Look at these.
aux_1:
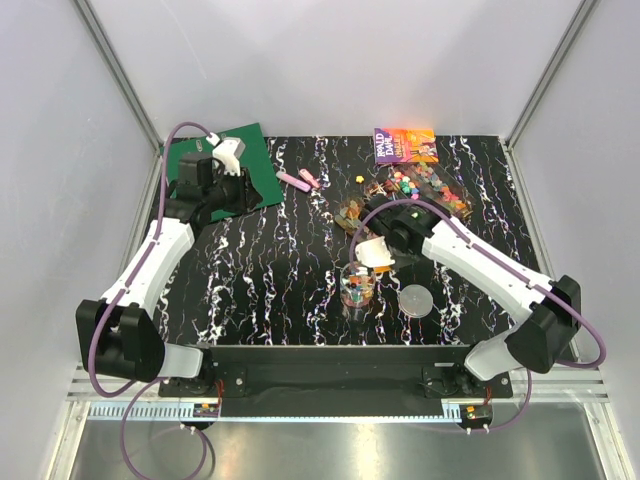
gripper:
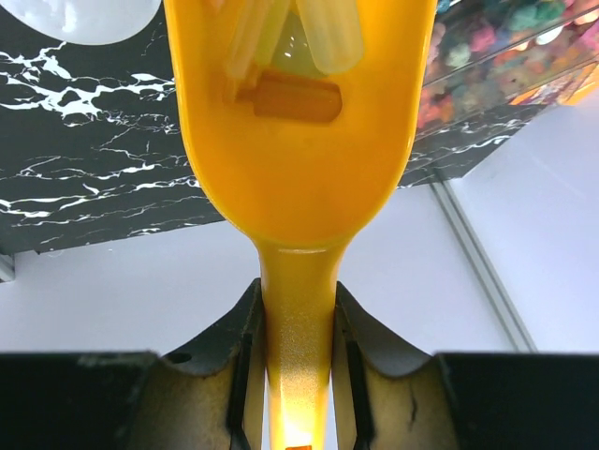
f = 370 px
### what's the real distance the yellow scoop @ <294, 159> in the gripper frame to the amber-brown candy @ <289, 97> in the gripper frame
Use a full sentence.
In the real scene, the yellow scoop @ <294, 159> in the gripper frame and the amber-brown candy @ <289, 97> in the gripper frame are separated by 15 mm, point to point.

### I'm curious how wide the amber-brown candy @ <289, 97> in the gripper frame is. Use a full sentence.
In reality, the amber-brown candy @ <289, 97> in the gripper frame is 10 mm wide.

